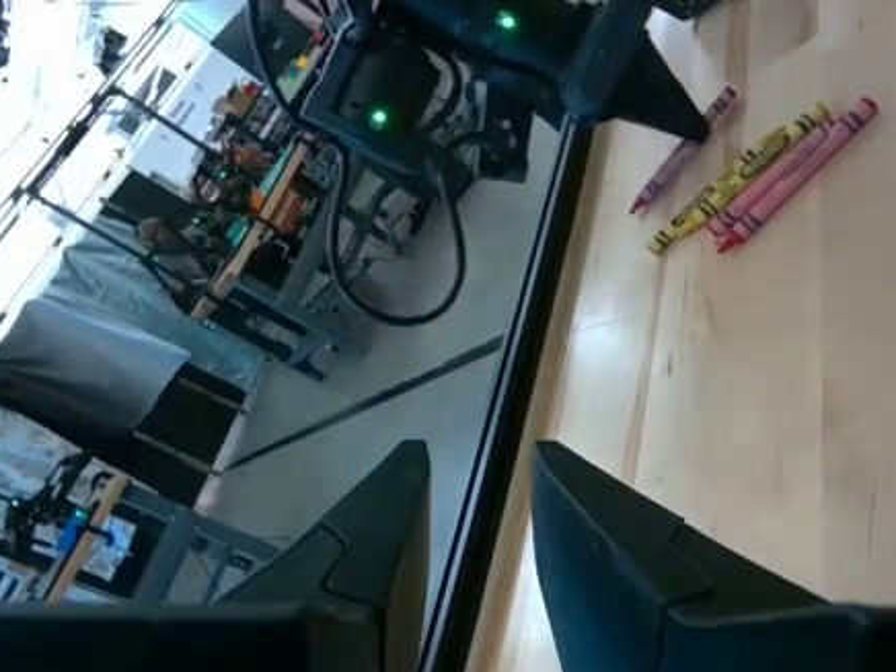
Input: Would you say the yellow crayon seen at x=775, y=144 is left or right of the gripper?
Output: right
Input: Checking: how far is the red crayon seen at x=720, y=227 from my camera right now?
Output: about 0.351 m
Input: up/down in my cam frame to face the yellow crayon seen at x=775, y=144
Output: up
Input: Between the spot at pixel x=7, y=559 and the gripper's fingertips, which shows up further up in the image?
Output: the gripper's fingertips
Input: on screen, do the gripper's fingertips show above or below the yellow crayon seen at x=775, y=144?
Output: below
